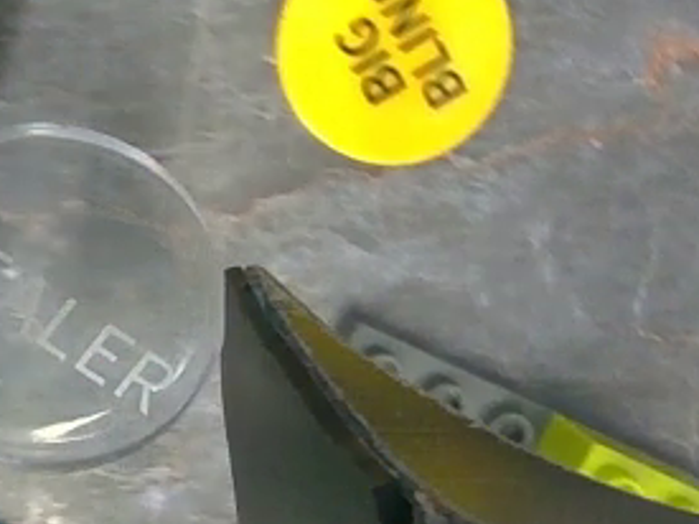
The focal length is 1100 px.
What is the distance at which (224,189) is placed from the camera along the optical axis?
23.9 centimetres

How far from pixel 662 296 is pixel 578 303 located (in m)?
0.020

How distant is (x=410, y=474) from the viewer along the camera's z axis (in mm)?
84

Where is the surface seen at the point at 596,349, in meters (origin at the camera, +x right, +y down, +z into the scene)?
(0.053, 0.019, 0.273)

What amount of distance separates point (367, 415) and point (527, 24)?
171 millimetres

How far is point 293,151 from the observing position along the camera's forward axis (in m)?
0.242

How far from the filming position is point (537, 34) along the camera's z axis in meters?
0.252

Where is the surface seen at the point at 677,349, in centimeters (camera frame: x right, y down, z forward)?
(7.1, 1.9, 27.9)

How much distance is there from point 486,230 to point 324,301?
0.039m

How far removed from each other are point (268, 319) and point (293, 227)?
0.124 metres

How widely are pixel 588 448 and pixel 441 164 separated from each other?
6.5 cm

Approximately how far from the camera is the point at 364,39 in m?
0.236

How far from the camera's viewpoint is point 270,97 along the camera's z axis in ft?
0.780

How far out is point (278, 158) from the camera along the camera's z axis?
24.1 centimetres

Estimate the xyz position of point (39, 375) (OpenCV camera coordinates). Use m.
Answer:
(-0.044, 0.017, 0.154)

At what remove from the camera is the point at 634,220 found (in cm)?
26.9

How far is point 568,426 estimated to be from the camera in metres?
0.255
